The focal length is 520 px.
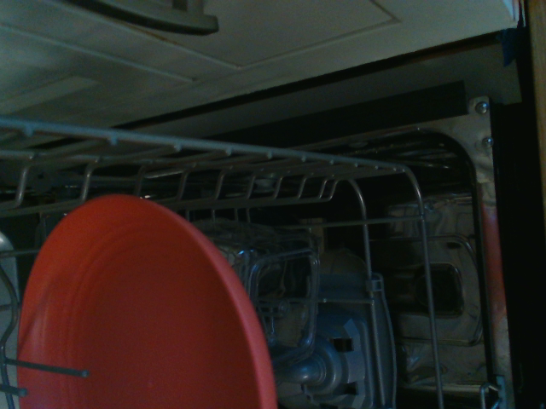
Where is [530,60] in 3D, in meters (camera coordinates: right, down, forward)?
(0.175, -0.095, 0.358)

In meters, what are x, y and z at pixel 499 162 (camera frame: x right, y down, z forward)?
(0.168, -0.028, 0.389)

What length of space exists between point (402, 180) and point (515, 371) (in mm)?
177

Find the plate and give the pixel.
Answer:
(129, 315)

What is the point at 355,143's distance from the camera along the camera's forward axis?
1.456ft

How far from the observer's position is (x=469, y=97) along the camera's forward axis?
394mm

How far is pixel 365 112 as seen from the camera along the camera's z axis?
0.43 meters

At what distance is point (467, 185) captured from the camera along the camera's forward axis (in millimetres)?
427

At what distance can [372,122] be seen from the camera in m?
0.42

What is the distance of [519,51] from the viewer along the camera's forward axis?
0.36m

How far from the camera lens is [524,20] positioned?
1.137 feet

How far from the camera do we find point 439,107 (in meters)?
0.39
